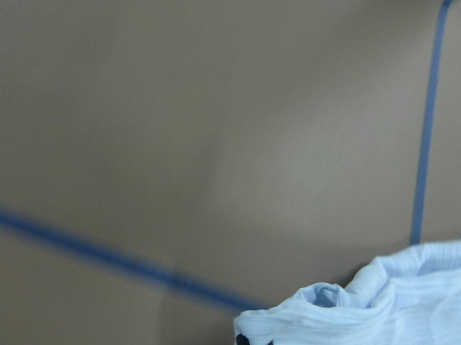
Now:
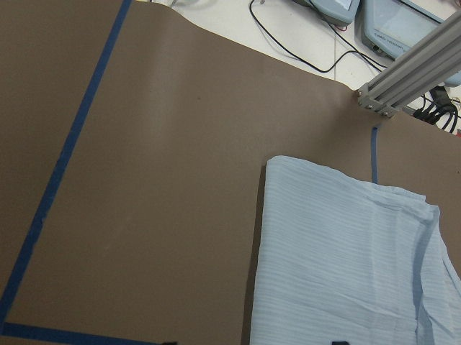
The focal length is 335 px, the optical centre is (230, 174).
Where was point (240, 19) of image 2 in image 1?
out of view
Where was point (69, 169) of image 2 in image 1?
out of view
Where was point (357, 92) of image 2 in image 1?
out of view
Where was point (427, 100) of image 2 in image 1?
out of view
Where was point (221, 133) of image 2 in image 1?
out of view
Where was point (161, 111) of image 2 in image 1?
out of view
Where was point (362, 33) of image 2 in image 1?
out of view
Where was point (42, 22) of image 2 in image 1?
out of view
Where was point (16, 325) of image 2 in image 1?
out of view
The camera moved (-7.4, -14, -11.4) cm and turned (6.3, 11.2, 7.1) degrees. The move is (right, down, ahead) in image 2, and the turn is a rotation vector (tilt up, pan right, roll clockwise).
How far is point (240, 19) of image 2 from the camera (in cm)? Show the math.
Same point in image 1: out of view, so can't triangulate
Depth ~ 65.7 cm
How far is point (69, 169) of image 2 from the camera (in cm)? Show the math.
Same point in image 1: out of view, so can't triangulate
Depth ~ 33.5 cm
